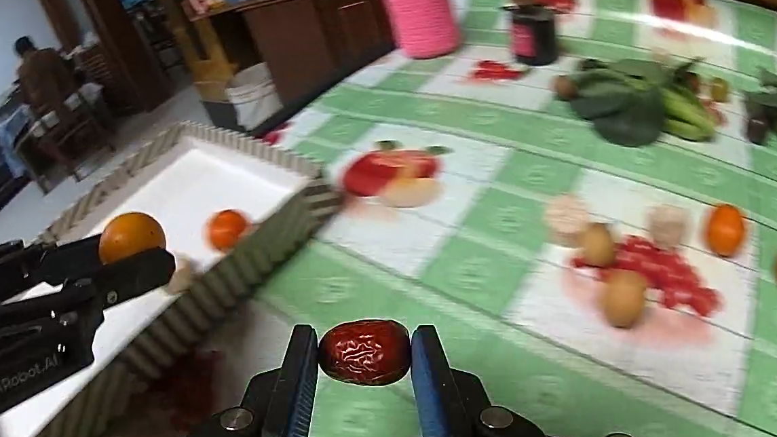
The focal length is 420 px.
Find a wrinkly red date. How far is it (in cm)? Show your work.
Pixel: (362, 352)
Endpoints: (365, 319), (365, 385)
Size in pixels = 385 - 319 = 66 px
Real size ≈ 1.9 cm
Distance from the camera = focal length × real size / size in pixels = 420 × 1.9 / 66 = 12.1 cm
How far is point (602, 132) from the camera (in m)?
0.28
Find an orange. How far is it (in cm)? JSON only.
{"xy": [132, 233], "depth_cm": 17.1}
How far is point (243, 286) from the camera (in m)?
0.26
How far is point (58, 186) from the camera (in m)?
2.80
